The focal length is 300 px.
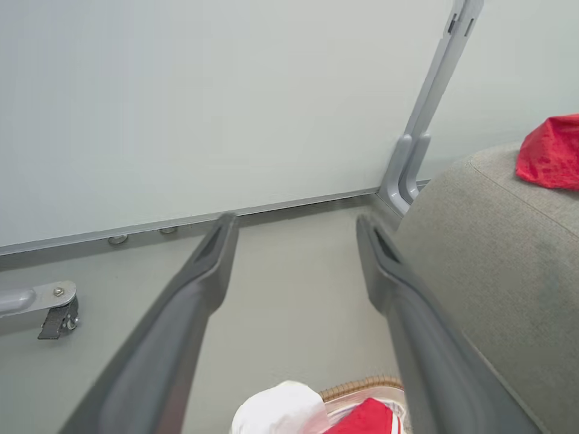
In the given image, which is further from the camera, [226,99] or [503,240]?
[226,99]

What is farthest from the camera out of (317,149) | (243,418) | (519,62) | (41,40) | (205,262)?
(519,62)

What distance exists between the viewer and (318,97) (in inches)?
22.02

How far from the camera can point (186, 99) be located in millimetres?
462

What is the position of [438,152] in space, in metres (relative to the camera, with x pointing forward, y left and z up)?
(0.828, -0.427, 0.187)

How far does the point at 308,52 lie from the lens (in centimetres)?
49.3

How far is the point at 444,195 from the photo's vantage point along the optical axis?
0.46 meters

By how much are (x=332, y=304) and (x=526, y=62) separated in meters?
0.80

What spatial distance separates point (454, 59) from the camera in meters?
0.64

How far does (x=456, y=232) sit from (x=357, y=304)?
259 millimetres

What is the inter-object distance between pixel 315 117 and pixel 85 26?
1.293 ft

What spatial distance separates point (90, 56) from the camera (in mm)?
373

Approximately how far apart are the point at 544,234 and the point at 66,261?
810mm

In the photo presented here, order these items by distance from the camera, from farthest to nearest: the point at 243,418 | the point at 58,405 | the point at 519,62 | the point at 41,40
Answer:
the point at 519,62 > the point at 58,405 > the point at 41,40 > the point at 243,418

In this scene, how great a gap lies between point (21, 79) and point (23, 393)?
44.3 centimetres

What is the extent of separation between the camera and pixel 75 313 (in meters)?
0.48

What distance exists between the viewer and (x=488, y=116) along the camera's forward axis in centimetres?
81.0

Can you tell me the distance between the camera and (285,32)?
0.46 metres

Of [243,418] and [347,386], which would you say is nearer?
[243,418]

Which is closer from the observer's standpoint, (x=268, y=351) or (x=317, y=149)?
(x=268, y=351)

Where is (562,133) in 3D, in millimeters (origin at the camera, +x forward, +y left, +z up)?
(373, -365, 111)

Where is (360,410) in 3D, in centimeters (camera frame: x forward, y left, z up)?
(35.2, -8.6, -23.2)

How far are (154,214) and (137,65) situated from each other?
0.28 m
